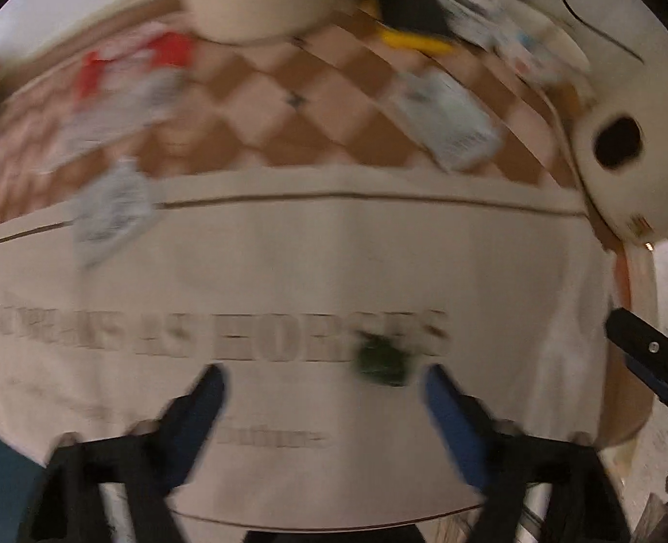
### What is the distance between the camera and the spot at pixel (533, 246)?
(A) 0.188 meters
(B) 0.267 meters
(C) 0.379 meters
(A) 0.188 meters

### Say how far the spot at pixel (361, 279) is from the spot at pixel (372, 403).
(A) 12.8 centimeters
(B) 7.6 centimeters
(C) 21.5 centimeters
(B) 7.6 centimeters

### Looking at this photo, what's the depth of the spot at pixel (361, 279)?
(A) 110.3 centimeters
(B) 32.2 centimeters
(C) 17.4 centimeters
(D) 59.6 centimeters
(C) 17.4 centimeters

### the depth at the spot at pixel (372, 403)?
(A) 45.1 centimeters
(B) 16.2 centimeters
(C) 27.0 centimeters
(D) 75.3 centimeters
(B) 16.2 centimeters

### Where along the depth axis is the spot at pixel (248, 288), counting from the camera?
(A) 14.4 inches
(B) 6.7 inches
(B) 6.7 inches

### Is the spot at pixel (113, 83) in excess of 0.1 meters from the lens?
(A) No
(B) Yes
(B) Yes

